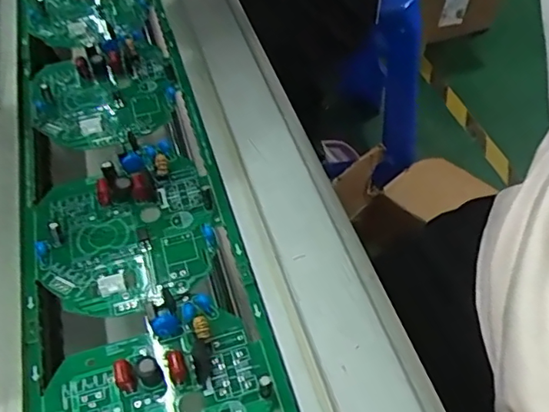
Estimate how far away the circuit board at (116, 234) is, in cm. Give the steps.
Endpoints: (33, 233), (213, 233)
Physical size ≈ 8.3 cm
Size in the image = 213 − 33 = 180 px
Focal length ≈ 550 px
Depth = focal length × physical size / size in the image = 550 × 8.3 / 180 = 25.4 cm
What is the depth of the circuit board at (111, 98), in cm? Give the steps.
Endpoints: (31, 117), (172, 82)
Physical size ≈ 8.3 cm
Size in the image = √((172 − 31)² + (117 − 82)²) = 145 px
Depth = focal length × physical size / size in the image = 550 × 8.3 / 145 = 31.5 cm
